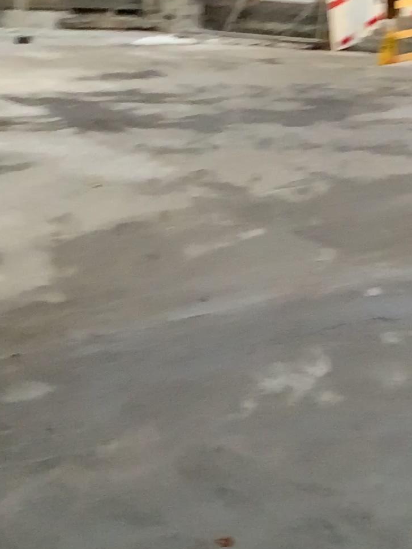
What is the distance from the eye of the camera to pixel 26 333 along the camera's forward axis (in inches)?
154

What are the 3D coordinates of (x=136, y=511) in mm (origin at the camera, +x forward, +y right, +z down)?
(2627, -200, 682)

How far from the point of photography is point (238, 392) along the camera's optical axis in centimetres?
339

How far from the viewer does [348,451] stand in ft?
9.75

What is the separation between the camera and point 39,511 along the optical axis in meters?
2.62

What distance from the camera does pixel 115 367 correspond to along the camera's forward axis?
11.8 ft

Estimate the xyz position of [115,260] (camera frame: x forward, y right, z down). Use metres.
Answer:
(4.87, -0.49, -0.07)

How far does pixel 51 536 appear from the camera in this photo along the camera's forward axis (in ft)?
8.20

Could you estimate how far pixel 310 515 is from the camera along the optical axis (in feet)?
8.58

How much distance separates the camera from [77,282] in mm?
4551

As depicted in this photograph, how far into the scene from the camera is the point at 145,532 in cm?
253
